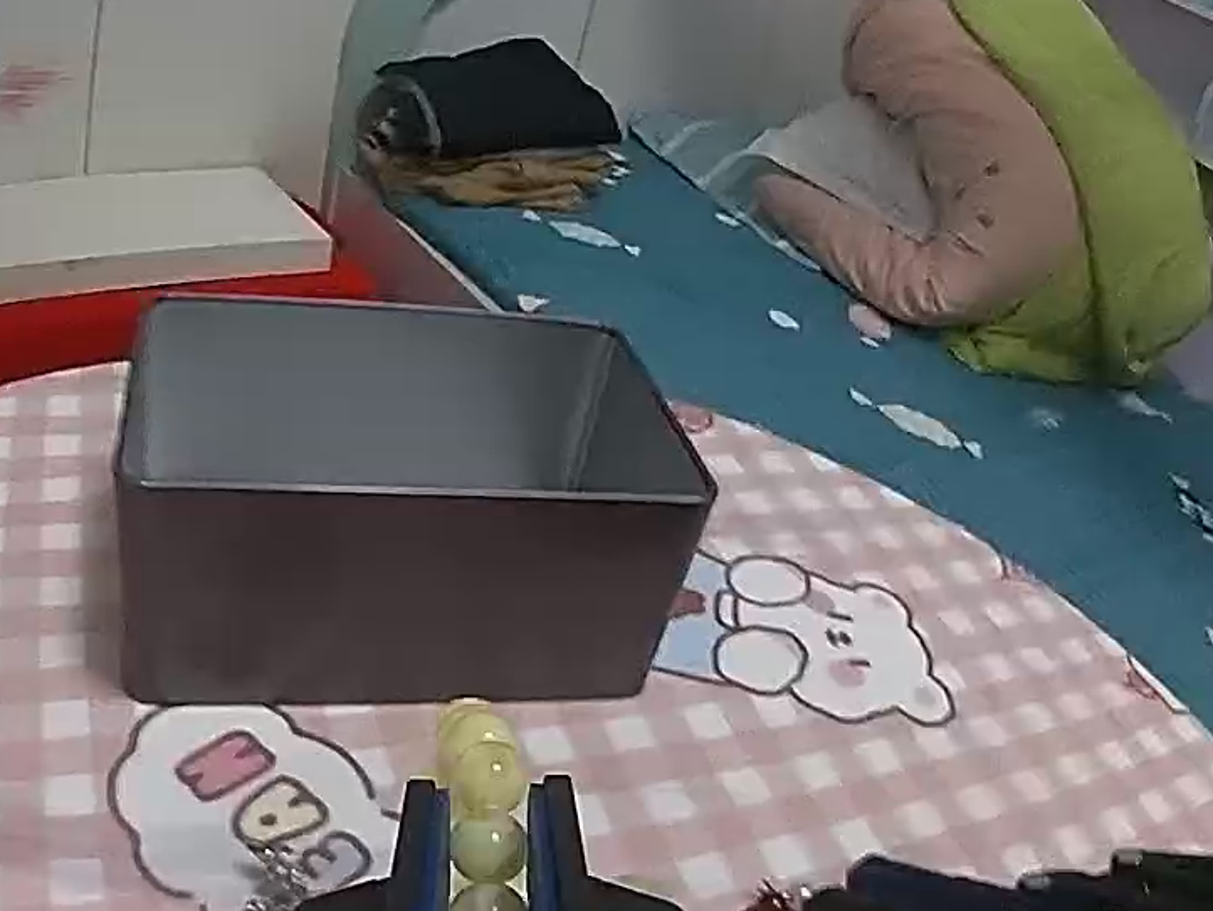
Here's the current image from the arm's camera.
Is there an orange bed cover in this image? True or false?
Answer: false
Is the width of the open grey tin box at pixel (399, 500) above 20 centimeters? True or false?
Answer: false
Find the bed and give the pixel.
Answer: (913, 363)
